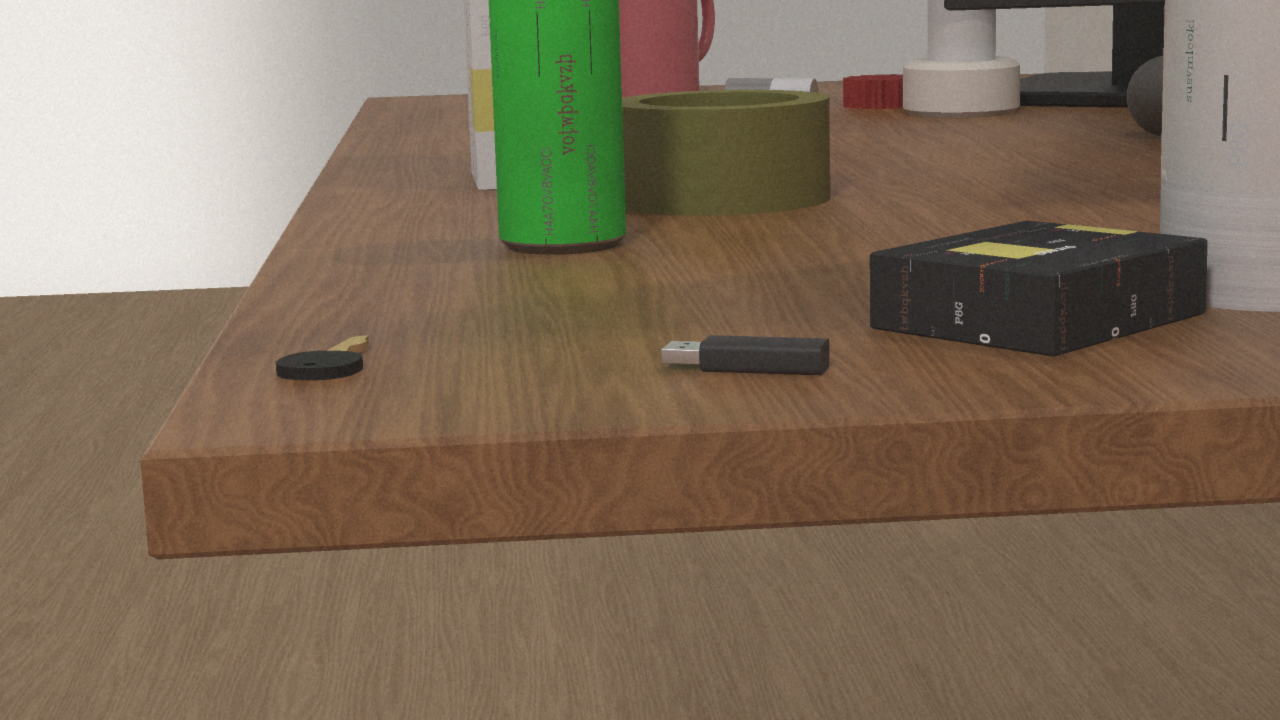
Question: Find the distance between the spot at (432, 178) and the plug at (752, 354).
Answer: About 52.5 centimetres.

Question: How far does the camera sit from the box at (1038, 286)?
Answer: About 62.3 centimetres.

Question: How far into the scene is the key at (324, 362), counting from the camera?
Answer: About 62.9 centimetres.

